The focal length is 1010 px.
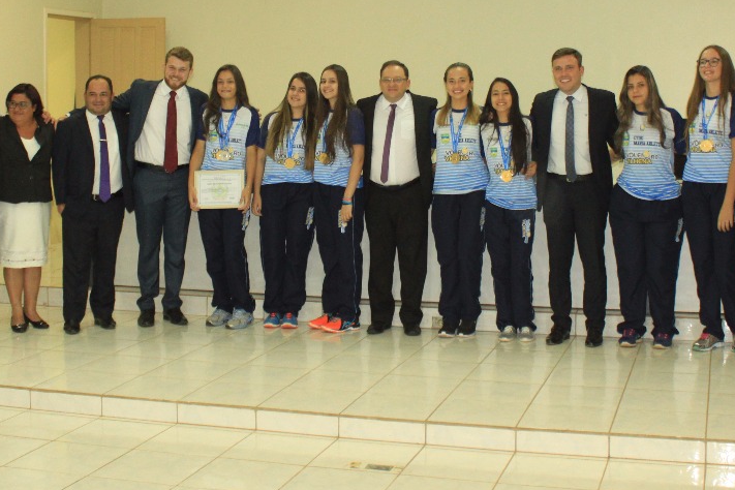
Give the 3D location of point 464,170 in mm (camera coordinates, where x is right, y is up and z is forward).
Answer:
(553, 427, 5720)

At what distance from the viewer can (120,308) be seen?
6.95 m

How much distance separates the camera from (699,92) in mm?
5262

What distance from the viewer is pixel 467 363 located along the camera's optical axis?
536 cm

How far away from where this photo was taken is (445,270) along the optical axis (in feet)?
19.5

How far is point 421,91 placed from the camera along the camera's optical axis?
9600 millimetres

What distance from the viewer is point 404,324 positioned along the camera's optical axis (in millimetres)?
6102

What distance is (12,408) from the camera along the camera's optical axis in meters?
4.98

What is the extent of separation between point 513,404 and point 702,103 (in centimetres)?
194

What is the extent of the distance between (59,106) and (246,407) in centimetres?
679

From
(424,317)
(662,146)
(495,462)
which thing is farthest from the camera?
(424,317)

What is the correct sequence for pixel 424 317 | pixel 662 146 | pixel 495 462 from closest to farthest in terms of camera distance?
pixel 495 462 < pixel 662 146 < pixel 424 317

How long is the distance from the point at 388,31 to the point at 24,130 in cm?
445

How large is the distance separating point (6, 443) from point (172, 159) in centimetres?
212

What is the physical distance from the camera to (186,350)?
18.8ft

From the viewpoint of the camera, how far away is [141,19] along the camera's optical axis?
10.3 meters

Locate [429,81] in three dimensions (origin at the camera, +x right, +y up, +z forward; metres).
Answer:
(0.59, 1.56, 9.51)

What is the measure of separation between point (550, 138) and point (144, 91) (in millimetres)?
2435

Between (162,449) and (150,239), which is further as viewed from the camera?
(150,239)

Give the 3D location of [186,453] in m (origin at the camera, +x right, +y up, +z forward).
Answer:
(-0.76, -0.87, 4.33)

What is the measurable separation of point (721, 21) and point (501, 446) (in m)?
5.72

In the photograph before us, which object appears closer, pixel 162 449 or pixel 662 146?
pixel 162 449

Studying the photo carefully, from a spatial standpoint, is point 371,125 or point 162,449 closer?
point 162,449
